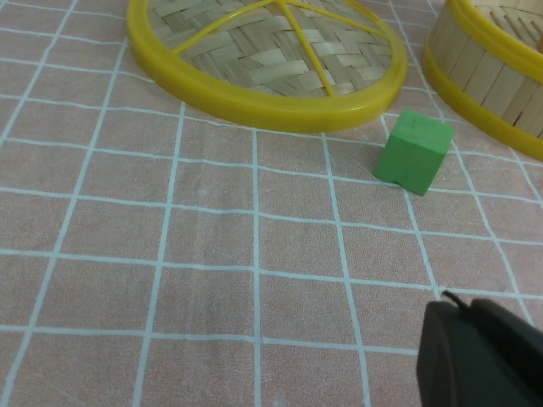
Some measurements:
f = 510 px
Prompt: Along the viewing direction, how far away is the spot at column 218, row 366 in m?
Response: About 0.215 meters.

Prompt: Along the viewing direction, how far away is the spot at column 426, row 351 in m?
Response: About 0.113 meters.

Prompt: Along the viewing direction, how far away is the spot at column 416, row 275 in m?
Response: About 0.274 meters.

Prompt: Along the viewing direction, how far away is the spot at column 384, row 124 in m?
Response: About 0.371 meters.

Prompt: Along the viewing direction, how far away is the spot at column 50, row 158 in m?
Response: About 0.282 meters.

Prompt: Along the viewing direction, how far away is the spot at column 52, row 333 in m?
Response: About 0.211 meters.

